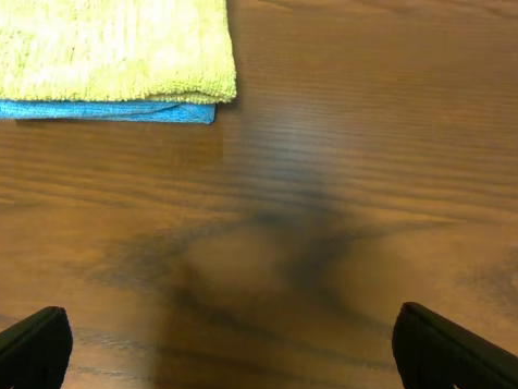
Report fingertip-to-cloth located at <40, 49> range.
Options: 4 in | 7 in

7 in

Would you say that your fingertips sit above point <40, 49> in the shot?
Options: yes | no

no

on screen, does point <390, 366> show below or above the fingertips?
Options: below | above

below

